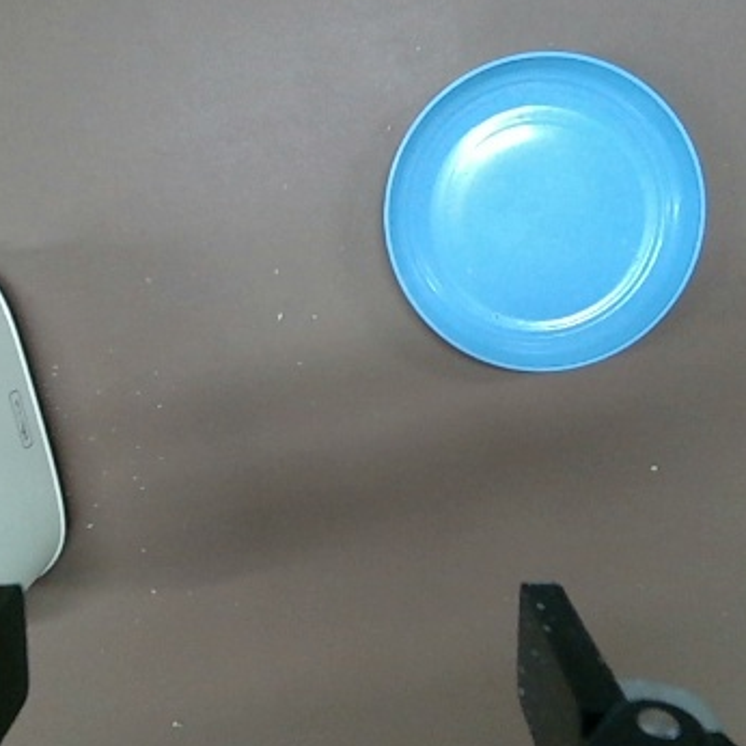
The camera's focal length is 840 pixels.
Find the distance between the blue plate and the camera. [cm] No need to be exact. Answer in JSON.
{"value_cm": 53}

the blue plate, width
[cm] No need to be exact. Answer in JSON.
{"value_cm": 20}

